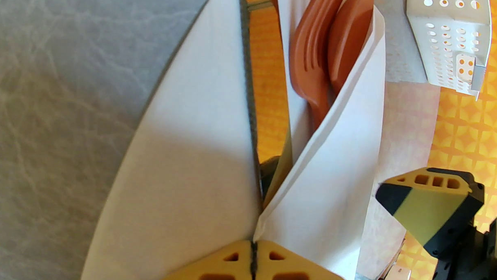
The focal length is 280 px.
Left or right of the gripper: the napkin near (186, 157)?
left

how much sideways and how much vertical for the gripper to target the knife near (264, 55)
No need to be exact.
right: 1 cm; up: 6 cm

